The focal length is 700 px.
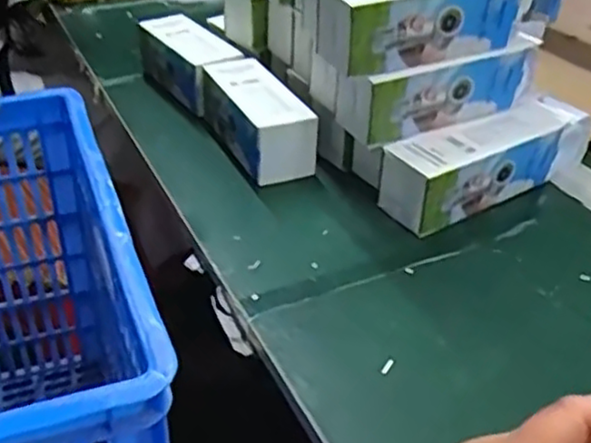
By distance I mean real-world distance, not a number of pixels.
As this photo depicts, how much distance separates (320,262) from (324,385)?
0.144 meters

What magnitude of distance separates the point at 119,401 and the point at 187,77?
544 mm

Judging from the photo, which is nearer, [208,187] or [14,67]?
[208,187]

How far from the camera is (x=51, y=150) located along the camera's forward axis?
0.761 meters

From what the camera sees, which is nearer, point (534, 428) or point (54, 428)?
point (534, 428)

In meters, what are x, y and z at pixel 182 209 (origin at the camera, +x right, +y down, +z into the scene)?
(-0.111, -0.012, 0.686)

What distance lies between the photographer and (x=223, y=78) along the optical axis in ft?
2.732

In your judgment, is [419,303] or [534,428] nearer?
[534,428]

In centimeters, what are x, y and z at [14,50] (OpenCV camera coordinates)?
(-54.7, -33.4, 134.9)

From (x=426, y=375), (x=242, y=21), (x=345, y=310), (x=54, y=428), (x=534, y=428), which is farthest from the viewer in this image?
(x=242, y=21)

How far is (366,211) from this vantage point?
0.728 metres

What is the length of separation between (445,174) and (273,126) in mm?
185

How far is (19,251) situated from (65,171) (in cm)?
12.2

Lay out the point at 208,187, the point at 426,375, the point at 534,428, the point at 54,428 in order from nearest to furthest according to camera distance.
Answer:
the point at 534,428
the point at 54,428
the point at 426,375
the point at 208,187

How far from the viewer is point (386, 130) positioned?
68.4cm

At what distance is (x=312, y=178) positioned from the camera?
30.64 inches

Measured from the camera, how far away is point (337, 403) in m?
0.528

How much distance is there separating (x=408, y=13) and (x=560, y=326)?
299mm

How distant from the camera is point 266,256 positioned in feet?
2.181

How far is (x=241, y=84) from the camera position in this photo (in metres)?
0.822

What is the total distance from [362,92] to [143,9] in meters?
0.714

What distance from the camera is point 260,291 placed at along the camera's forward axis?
626mm

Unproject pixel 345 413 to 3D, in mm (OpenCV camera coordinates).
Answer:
(37, 142, 522)
